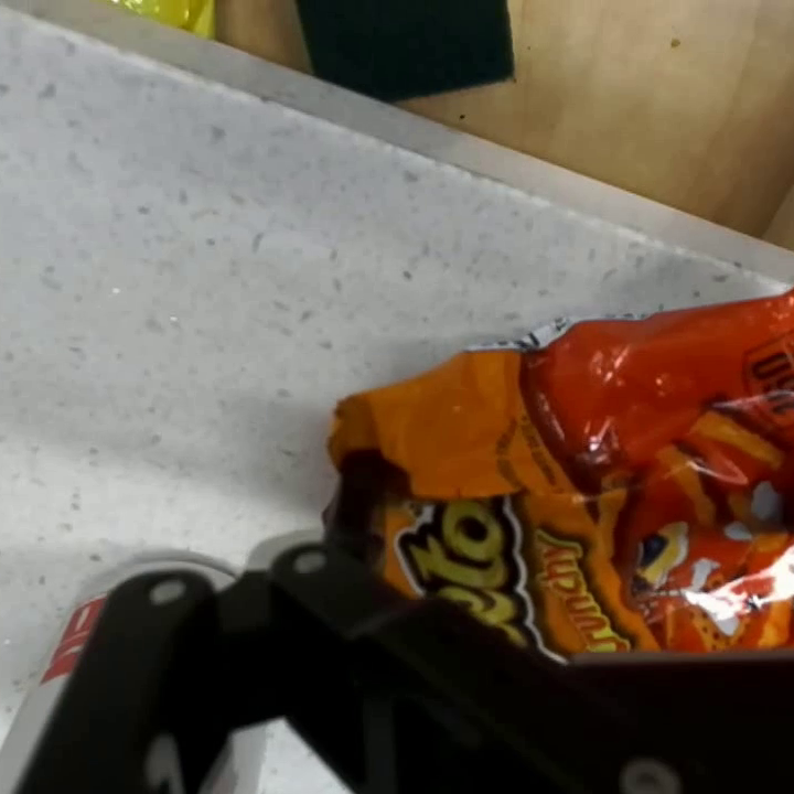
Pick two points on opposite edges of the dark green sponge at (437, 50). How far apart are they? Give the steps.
Real span ≈ 6.9 cm
Edges: (309, 50), (512, 50)
Apparent span = 512 - 309 = 203 px
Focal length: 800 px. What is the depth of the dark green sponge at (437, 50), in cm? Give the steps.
Depth = focal length · real span / apparent span = 800 · 6.9 / 203 = 27.2 cm
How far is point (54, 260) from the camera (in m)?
0.169
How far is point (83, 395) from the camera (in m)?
0.185
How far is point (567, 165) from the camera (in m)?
0.315
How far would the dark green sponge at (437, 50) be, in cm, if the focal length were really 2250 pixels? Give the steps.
Depth = focal length · real span / apparent span = 2250 · 6.9 / 203 = 76.5 cm
